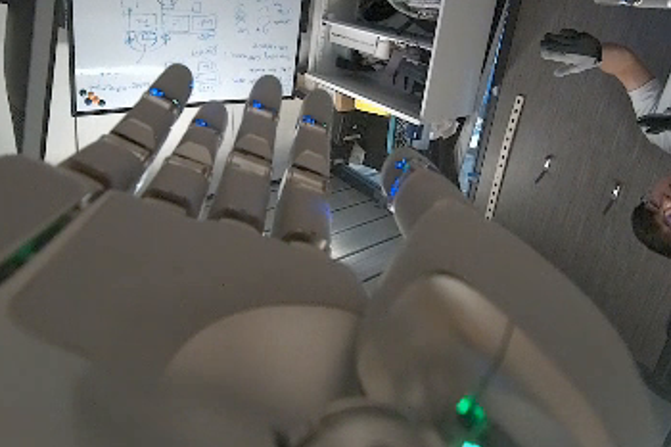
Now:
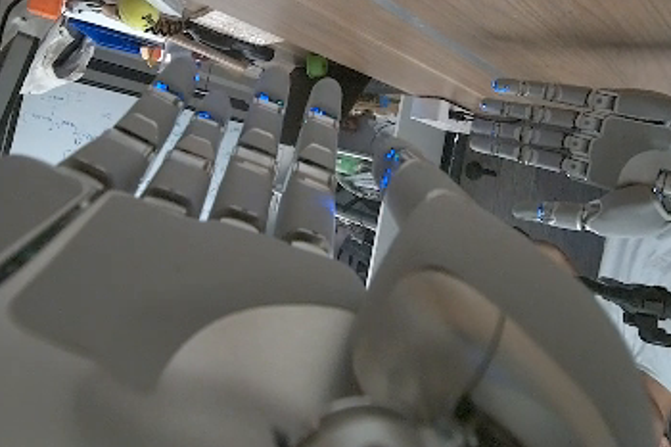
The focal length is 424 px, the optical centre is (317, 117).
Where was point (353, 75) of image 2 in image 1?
out of view
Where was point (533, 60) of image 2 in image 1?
out of view
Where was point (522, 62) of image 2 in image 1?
out of view
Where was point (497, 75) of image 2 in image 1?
out of view
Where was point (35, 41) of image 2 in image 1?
out of view
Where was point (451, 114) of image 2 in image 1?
out of view
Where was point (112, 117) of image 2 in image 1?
out of view
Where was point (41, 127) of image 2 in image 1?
out of view
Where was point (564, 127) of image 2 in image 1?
out of view
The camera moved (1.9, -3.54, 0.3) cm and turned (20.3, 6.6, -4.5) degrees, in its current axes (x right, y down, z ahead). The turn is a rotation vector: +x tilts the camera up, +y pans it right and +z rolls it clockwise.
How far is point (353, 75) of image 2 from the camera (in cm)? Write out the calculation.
In image 1: out of view, so can't triangulate
Estimated depth ≈ 88.1 cm
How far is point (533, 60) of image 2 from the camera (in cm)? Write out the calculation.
In image 1: out of view, so can't triangulate
Estimated depth ≈ 50.4 cm
